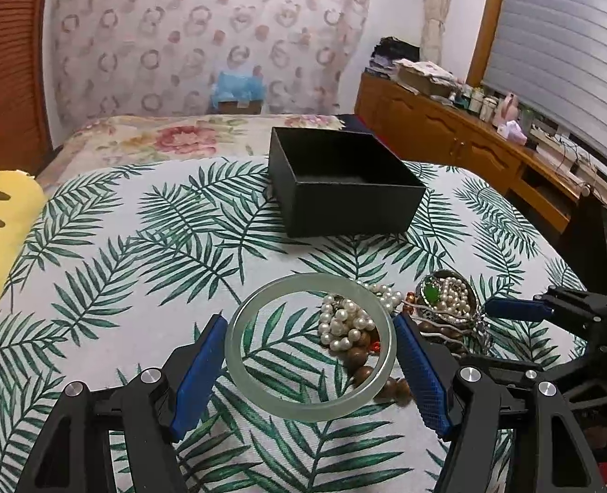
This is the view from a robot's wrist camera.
[request] What's the camera's distance to point (295, 92)?
[reply] 1.96 meters
[request] distance from camera to point (202, 71)?
[reply] 1.65 meters
[request] How much more distant than point (315, 337) is point (290, 38)?
[reply] 1.49 meters
[request] Estimate depth: point (465, 128).
[reply] 1.28 meters
[request] I'd like to know the distance between point (520, 102) and point (290, 38).
[reply] 1.63 meters
[request] How far from point (202, 71) is point (427, 22)?
[reply] 1.71 meters
